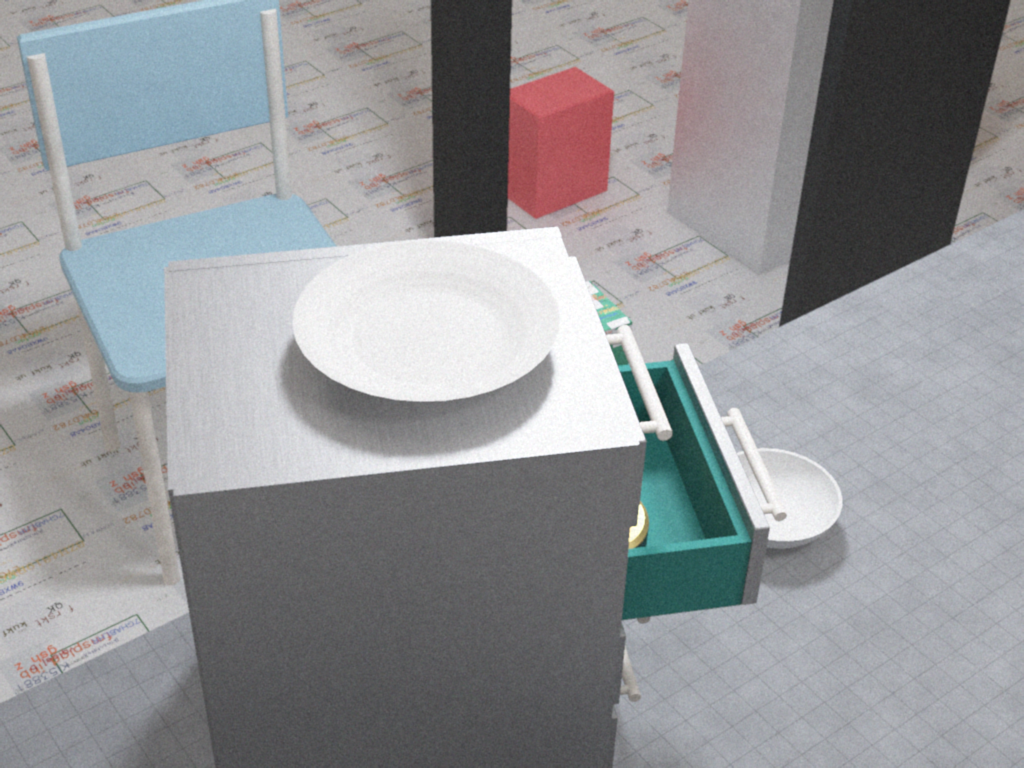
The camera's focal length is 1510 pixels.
Seen from the camera, of the surface at column 824, row 503 and the plate seen at column 426, row 320 the further one is the surface at column 824, row 503.
The camera depth at the surface at column 40, row 325 is 3.16 metres.
The vector from the plate seen at column 426, row 320 to the surface at column 824, row 503 has a length of 0.60 metres.
Judging by eye, the surface at column 612, row 224 is 3.50 metres from the camera.
Ranking the surface at column 562, row 748 and the surface at column 621, row 85 by depth, the farther comes out as the surface at column 621, row 85.
